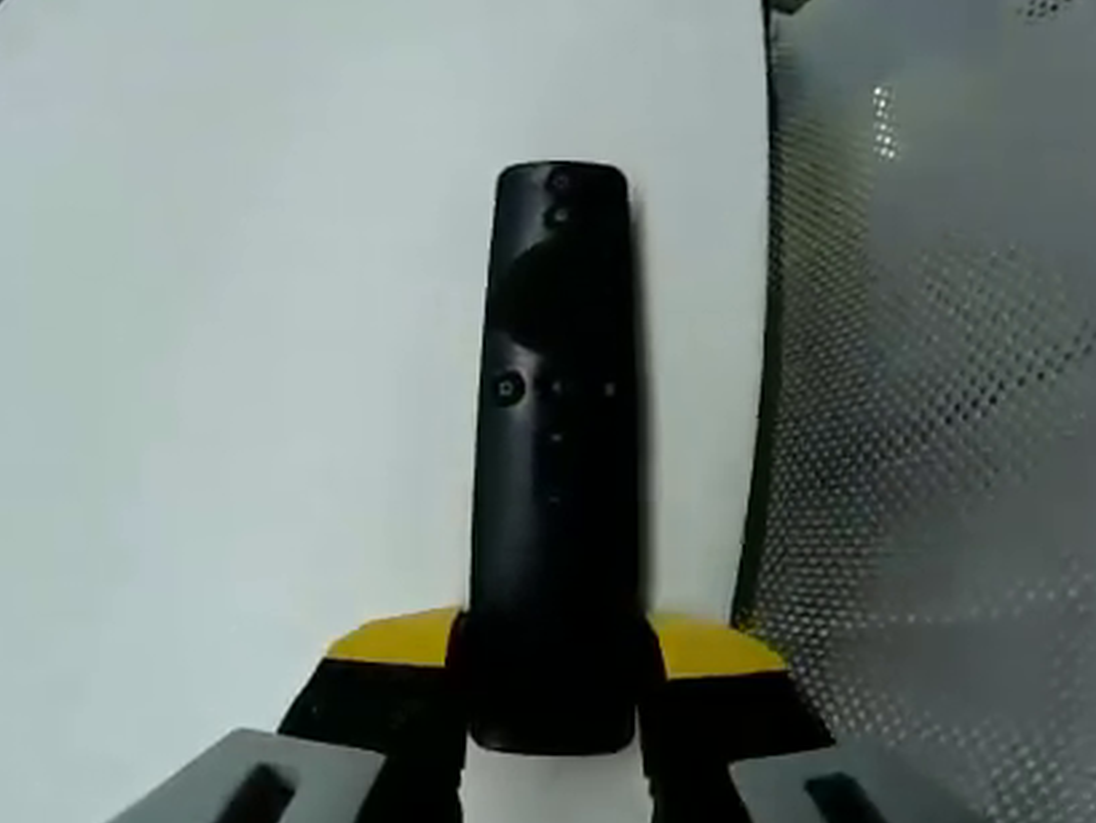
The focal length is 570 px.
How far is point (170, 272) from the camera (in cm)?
15.1
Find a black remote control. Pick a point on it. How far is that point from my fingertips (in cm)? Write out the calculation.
Where the fingertips would meet: at (547, 550), depth ≈ 12.4 cm
Black remote control: at (550, 636), depth ≈ 9.9 cm
Ahead = object depth - fingertip depth = 9.9 - 12.4 = -2.5 cm
Right of the fingertips ≈ 0.1 cm
Down from the fingertips ≈ 0.9 cm
Total distance = √(ahead² + right² + down²) = √((-2.5)² + 0.1² + 0.9²) = 2.7 cm
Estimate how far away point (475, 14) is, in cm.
19.6
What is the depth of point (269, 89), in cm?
18.1
